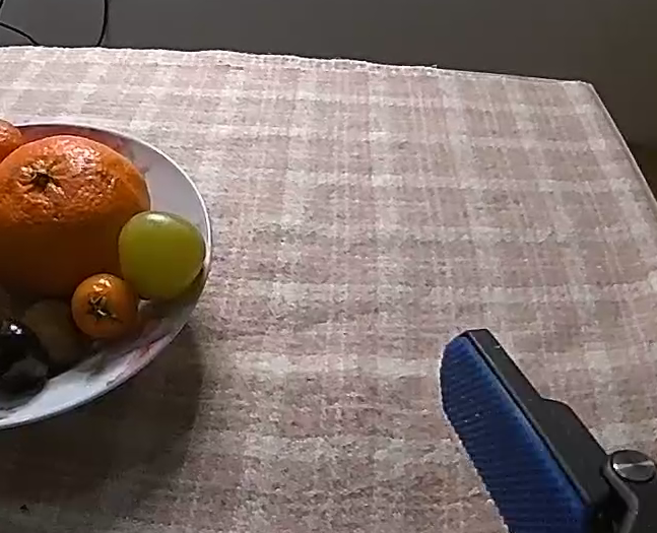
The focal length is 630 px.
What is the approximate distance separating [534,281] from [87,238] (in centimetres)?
20.4

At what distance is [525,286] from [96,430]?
20.0 cm

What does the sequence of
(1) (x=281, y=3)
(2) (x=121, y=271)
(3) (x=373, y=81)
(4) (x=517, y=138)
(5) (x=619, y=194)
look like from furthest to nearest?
(1) (x=281, y=3), (3) (x=373, y=81), (4) (x=517, y=138), (5) (x=619, y=194), (2) (x=121, y=271)

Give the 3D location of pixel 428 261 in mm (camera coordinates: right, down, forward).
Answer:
(48, -2, 298)

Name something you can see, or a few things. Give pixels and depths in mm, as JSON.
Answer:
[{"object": "tiny orange tomato", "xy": [106, 307], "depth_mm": 208}, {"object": "floral plate", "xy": [180, 186], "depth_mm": 269}, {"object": "green grape", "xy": [160, 252], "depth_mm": 215}]

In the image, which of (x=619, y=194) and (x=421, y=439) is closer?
(x=421, y=439)

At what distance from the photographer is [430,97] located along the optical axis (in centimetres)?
39.4

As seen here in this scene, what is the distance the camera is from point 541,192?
0.34 meters

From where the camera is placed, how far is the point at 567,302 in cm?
28.6

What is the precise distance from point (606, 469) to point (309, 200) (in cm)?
25.2

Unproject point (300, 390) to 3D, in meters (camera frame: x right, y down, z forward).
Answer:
(-0.010, 0.048, 0.242)

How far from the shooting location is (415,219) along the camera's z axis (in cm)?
31.7

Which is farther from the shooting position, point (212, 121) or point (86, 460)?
point (212, 121)

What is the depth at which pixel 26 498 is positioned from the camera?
0.20 metres

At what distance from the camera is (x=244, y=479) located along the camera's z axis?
213 millimetres

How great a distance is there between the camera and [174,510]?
7.96 inches

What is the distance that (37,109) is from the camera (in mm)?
355

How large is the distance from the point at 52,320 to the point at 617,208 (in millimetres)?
297
